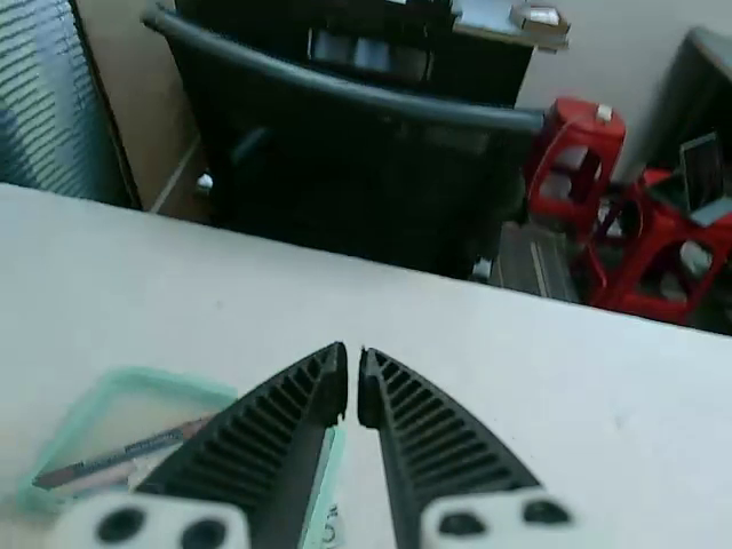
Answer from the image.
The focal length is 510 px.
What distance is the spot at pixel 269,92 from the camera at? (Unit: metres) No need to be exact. The spot at pixel 269,92 sits about 0.60 metres away.
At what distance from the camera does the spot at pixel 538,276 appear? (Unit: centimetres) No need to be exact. It's about 177 centimetres away.
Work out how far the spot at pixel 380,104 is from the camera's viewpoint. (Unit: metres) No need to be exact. Depth: 0.58 metres.
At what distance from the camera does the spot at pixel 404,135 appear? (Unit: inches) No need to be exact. Its depth is about 24 inches.
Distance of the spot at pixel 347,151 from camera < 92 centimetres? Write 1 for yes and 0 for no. 1
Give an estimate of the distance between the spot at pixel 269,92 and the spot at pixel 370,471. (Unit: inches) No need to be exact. I get 17 inches.
